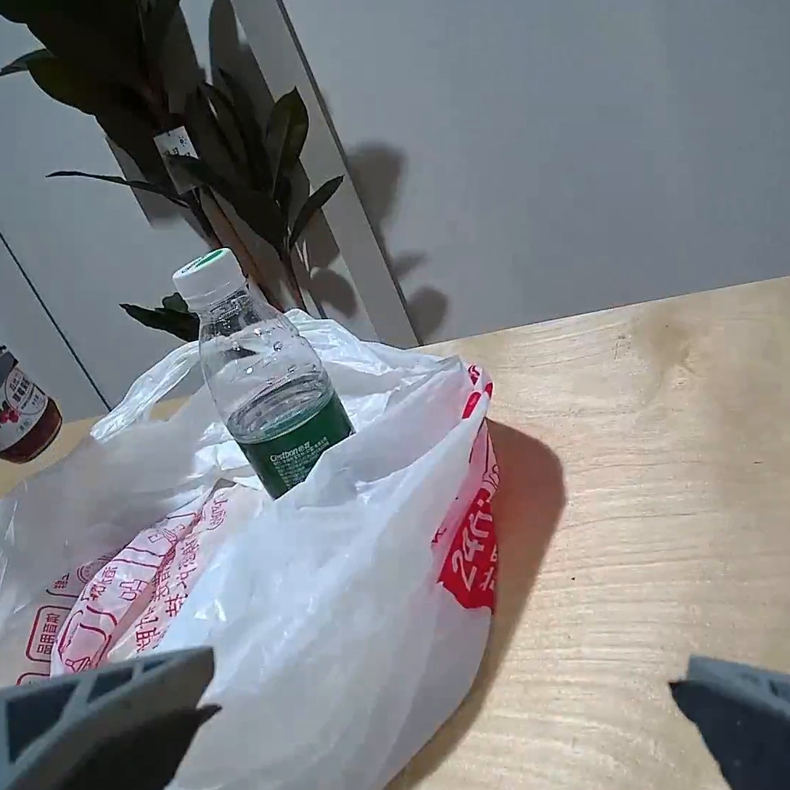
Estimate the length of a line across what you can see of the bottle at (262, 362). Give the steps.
Physical span ≈ 5.3 cm
Opposite edges: (212, 393), (302, 338)
Span in the image = √((302 - 212)² + (393 - 338)²) = 105 px
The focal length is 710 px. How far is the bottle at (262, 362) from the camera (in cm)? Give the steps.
Distance = focal length · physical span / span in the image = 710 · 5.3 / 105 = 35.8 cm
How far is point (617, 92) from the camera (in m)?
1.443
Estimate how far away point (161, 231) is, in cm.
178.9
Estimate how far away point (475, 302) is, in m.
1.856
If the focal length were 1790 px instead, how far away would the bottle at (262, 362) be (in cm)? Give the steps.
Distance = focal length · physical span / span in the image = 1790 · 5.3 / 105 = 90.4 cm
